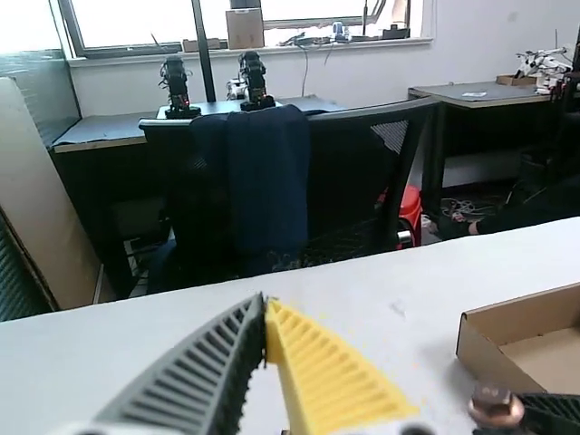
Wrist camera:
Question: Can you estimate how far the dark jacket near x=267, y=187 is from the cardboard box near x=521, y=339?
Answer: about 342 millimeters

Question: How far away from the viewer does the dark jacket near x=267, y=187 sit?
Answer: about 560 millimeters

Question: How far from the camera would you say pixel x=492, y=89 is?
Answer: about 2366 millimeters

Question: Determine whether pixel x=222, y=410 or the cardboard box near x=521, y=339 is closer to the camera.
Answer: pixel x=222, y=410

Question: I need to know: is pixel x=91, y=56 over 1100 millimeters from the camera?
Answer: yes

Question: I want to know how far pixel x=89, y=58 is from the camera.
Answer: about 2064 millimeters

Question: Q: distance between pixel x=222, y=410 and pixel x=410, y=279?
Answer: about 461 millimeters

